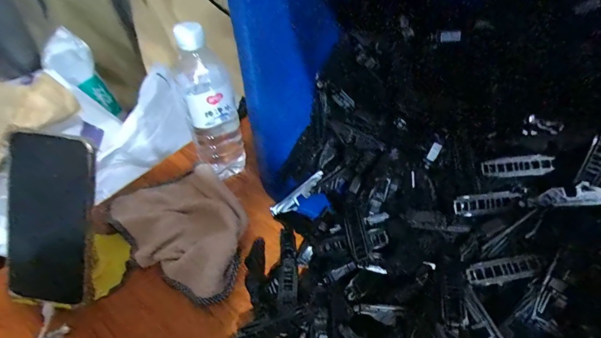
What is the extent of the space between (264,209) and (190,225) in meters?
0.101

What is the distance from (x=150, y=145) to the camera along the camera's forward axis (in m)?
0.691

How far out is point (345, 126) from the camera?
44.2 cm

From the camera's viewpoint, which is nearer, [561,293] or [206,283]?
[561,293]

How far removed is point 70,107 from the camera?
0.683m

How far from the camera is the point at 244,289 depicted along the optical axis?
38.4 cm

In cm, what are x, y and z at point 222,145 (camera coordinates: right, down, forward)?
(-10.5, -3.2, 45.3)

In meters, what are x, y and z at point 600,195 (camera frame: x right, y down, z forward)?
(0.278, 0.025, 0.310)

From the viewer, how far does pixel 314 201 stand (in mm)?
431

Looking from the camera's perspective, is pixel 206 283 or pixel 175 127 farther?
pixel 175 127

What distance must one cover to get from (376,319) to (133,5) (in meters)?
0.984

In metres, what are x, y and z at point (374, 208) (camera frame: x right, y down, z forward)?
(0.087, 0.046, 0.394)

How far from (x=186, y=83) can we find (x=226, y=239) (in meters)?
0.192

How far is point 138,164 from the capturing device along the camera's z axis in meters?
0.708

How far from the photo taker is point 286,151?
459 millimetres

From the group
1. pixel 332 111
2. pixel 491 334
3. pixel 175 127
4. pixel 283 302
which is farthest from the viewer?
pixel 175 127

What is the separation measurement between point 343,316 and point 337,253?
0.061 meters

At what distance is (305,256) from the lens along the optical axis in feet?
1.279

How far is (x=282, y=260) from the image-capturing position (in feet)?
1.307

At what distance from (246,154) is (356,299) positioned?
0.848 ft

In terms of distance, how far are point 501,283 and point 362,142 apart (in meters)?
0.212

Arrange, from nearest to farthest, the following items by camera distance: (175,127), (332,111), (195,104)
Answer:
(195,104), (332,111), (175,127)

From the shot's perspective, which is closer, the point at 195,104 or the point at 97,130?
the point at 195,104
